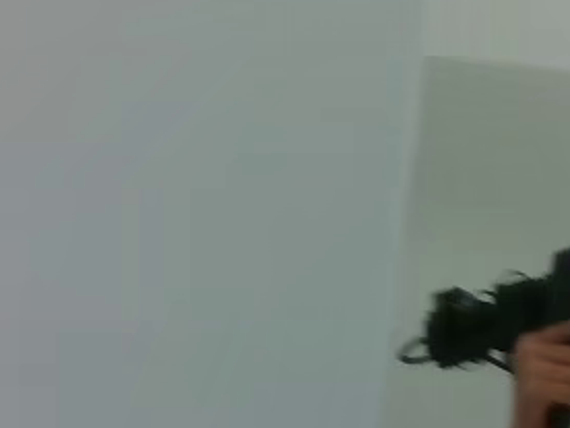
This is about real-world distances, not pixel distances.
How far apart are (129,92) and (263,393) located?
24.8cm

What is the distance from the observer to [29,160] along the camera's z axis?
0.91m

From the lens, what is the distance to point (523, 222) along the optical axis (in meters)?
1.87

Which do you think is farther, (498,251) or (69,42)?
(498,251)

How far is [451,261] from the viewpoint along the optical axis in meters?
1.84

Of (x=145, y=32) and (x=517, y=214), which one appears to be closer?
(x=145, y=32)

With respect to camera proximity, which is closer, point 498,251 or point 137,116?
point 137,116

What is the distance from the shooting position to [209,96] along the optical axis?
940 millimetres

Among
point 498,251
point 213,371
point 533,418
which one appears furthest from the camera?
point 498,251

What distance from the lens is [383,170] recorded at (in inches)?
36.29

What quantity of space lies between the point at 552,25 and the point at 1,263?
1321mm

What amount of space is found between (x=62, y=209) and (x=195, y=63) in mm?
150

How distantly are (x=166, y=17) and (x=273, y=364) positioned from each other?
283 millimetres

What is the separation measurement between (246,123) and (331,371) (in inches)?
7.83

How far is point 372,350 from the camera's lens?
86.4 centimetres

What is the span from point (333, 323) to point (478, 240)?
101.9cm

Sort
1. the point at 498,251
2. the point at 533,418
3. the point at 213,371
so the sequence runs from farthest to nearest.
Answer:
the point at 498,251, the point at 533,418, the point at 213,371

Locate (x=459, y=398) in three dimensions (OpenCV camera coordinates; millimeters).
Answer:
(249, 263, 1773)

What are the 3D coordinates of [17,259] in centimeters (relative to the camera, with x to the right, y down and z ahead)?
(-18.3, 3.2, 88.3)

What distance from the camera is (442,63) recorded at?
1968mm

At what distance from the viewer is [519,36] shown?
199.2cm

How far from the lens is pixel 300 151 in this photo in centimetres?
92.5

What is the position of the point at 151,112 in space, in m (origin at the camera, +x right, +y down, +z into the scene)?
(-0.096, -0.073, 0.932)
